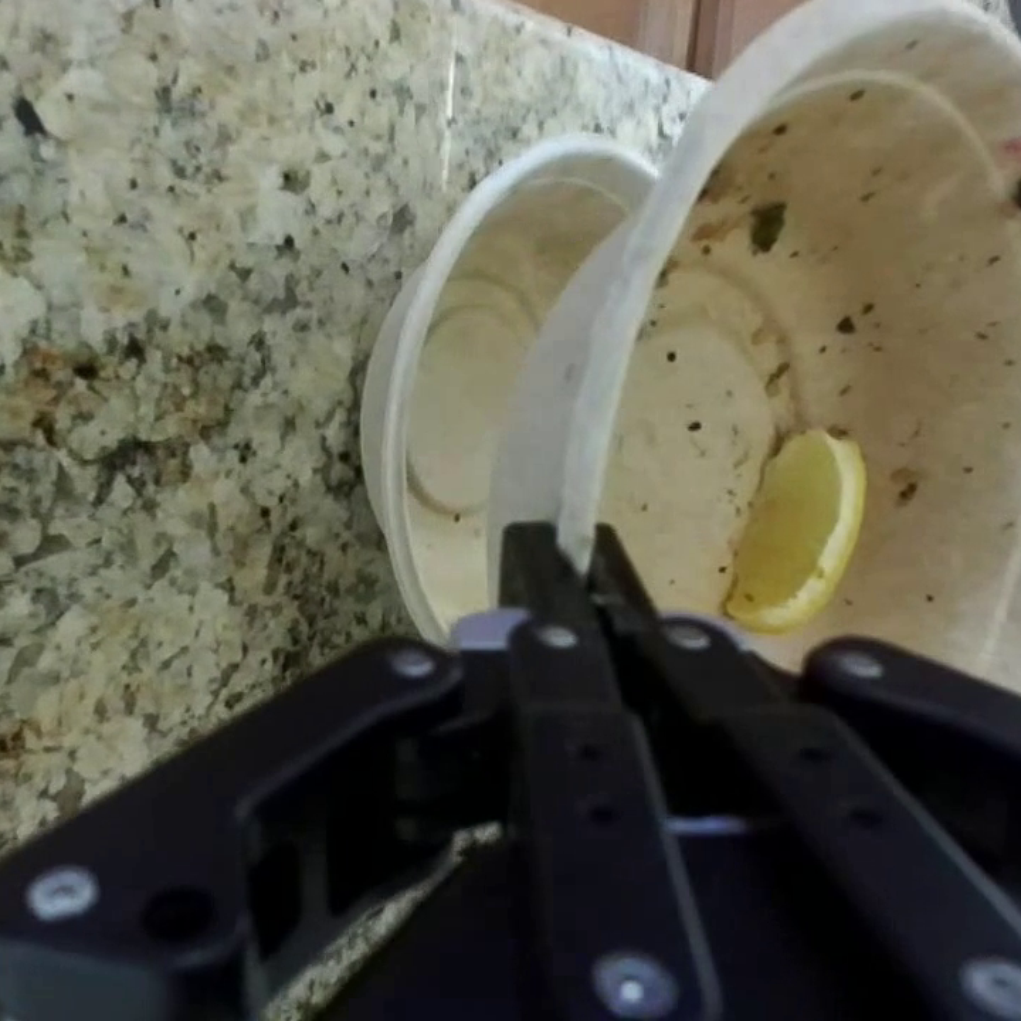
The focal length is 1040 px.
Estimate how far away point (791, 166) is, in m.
0.237
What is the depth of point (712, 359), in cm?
26.9
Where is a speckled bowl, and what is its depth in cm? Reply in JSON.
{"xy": [847, 285], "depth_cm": 27.2}
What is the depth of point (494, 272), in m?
0.416
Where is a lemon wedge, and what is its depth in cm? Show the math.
Pixel: (797, 543)
Endpoints: (768, 631), (832, 437)
Size in pixels = √((832 − 768)² + (631 − 437)²) = 204 px
True size ≈ 5.5 cm
Distance = focal length × true size ÷ size in pixels = 1040 × 5.5 ÷ 204 = 28.0 cm
